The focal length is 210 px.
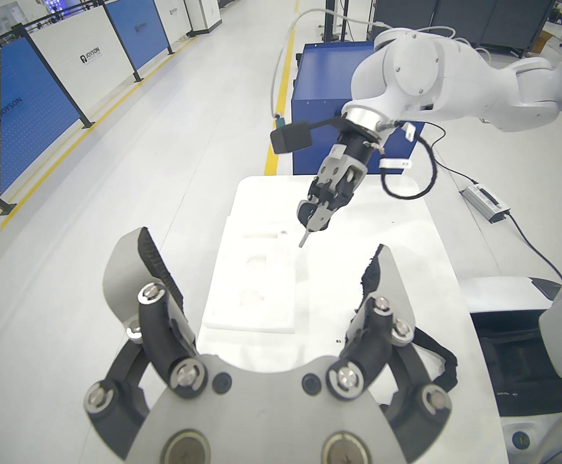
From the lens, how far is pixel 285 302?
457 mm

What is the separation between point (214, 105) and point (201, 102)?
23.5cm

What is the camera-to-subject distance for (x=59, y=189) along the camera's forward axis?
6.241ft

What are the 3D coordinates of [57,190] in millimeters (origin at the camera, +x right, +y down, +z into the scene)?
(-2045, -441, 1899)

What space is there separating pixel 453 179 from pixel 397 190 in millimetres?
1225

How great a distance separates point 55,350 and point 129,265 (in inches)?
63.00

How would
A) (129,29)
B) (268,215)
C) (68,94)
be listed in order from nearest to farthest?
(268,215), (68,94), (129,29)

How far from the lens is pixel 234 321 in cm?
44.6

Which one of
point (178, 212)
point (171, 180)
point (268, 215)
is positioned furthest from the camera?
point (171, 180)

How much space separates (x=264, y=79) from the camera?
2743 mm

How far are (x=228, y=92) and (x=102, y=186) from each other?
1.905m

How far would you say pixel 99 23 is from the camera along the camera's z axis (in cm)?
250.4

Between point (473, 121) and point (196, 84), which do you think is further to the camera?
point (196, 84)

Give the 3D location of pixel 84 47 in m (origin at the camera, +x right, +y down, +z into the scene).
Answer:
(-2.383, -2.420, 2.393)

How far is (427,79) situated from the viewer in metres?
0.248

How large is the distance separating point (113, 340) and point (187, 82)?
3.503 metres

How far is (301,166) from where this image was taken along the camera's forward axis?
0.801m

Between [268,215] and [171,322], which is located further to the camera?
[268,215]

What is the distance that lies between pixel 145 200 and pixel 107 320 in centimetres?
93.2

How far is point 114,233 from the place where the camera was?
58.80 inches

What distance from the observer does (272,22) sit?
15.339 feet

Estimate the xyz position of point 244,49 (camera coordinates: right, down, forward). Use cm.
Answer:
(-44.5, -333.6, 361.8)
